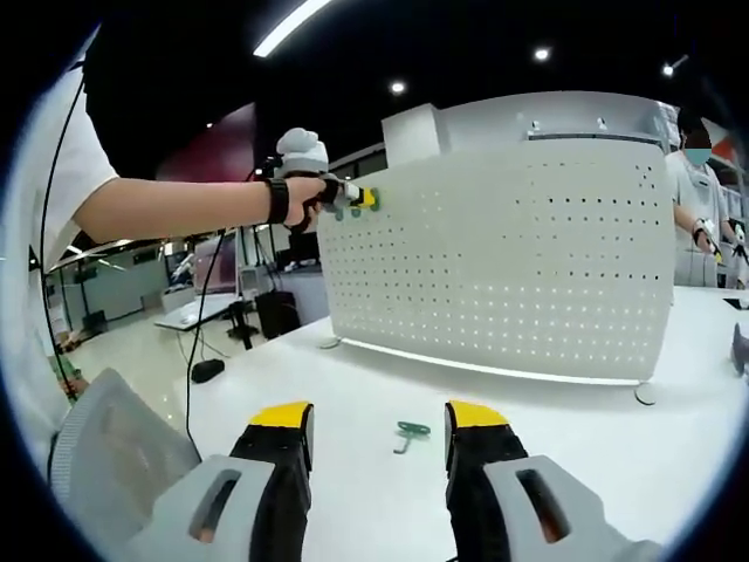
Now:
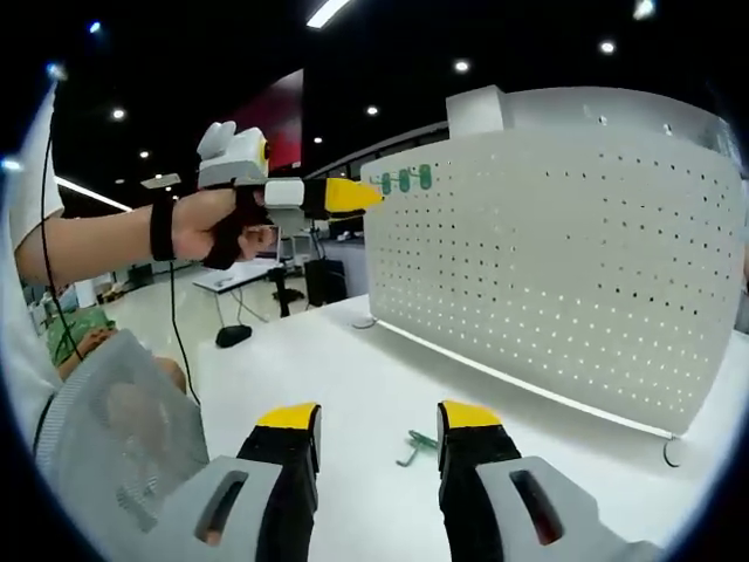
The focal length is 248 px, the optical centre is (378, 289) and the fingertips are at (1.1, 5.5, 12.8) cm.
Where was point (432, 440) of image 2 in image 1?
[422, 427]
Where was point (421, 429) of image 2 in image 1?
[407, 420]
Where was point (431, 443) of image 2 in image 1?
[421, 429]
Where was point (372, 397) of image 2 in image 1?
[355, 404]
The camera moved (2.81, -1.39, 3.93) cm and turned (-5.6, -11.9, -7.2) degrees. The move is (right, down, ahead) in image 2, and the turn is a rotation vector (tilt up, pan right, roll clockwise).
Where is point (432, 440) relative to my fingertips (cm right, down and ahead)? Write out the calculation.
In image 1: (422, 427)
Lens distortion: too large to triangulate
Depth by eye ~ 23.1 cm
Right of the camera ~ 5.9 cm
Down from the camera ~ 16.6 cm
From the fingertips = (right, down, depth) - fingertips = (5.9, 16.6, 23.1) - (1.1, 5.5, 12.8) = (4.8, 11.1, 10.3) cm
Would the fingertips close on that exact spot? no
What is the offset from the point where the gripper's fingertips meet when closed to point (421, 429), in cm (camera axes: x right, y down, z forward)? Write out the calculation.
In image 1: (407, 420)
Lens distortion: large, but it mostly cancels out here
Corrected for the turn = (407, 420) rotated by (5.6, 11.9, 7.2) degrees = (443, 401)
Shift in y = 401 - 429 = -28 px
Pixels from centre = 401 - 289 = 112 px
Depth = (focal length * move down - pixels from centre * move ahead) / shift = (248 * (-1.39) - 112 * 3.93) / (-28) = (-344.72 - 440.16) / (-28) = -784.88 / (-28) = 28.0 cm
Right of the camera ~ 5.6 cm
Down from the camera ~ 18.0 cm
From the fingertips = (right, down, depth) - fingertips = (5.6, 18.0, 28.0) - (1.1, 5.5, 12.8) = (4.5, 12.5, 15.2) cm
Would the fingertips close on that exact spot? no
